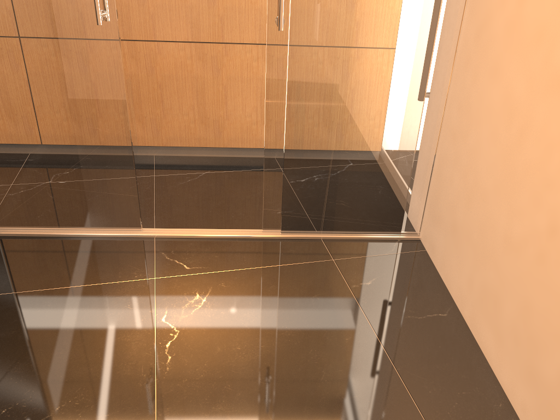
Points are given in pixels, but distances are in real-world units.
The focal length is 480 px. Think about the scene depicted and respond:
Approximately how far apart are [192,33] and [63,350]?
2435 millimetres

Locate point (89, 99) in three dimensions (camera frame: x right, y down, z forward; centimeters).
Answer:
(-101, -58, 257)

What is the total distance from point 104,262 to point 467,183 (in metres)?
1.96

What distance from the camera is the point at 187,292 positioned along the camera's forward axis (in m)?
2.49

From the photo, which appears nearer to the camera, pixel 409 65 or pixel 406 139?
pixel 409 65

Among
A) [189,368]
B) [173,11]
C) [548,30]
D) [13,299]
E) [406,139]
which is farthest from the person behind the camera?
[173,11]

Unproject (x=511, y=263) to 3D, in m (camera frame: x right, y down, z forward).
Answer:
(0.93, 0.22, 1.96)

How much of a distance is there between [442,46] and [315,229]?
1240mm

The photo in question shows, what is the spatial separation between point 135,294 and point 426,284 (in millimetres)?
1533

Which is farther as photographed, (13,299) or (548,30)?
(13,299)

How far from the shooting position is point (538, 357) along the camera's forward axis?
176 centimetres

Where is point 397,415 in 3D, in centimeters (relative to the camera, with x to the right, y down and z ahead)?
(45, 79, 187)

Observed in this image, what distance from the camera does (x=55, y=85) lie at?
2528 millimetres

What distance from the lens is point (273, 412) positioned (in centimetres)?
186

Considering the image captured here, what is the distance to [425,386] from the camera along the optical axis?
2003mm

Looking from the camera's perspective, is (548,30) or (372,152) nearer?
(548,30)

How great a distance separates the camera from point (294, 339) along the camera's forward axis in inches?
87.2

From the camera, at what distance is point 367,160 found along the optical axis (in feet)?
9.09

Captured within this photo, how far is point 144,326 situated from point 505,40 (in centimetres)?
202

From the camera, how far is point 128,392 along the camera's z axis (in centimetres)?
192

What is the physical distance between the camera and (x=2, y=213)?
9.42ft

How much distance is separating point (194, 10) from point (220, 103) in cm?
70

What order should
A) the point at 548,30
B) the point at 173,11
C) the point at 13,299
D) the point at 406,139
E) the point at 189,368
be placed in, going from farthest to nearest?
the point at 173,11 → the point at 406,139 → the point at 13,299 → the point at 189,368 → the point at 548,30
